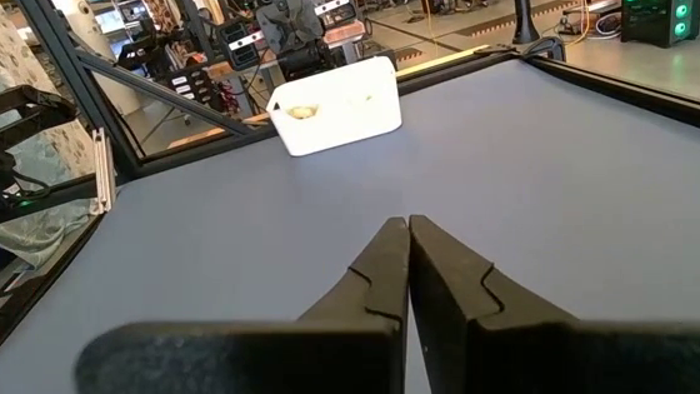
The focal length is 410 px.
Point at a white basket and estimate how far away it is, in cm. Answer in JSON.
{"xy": [369, 111], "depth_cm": 59.0}
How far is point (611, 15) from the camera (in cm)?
344.3
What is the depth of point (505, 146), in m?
0.478
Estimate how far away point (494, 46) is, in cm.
80.9
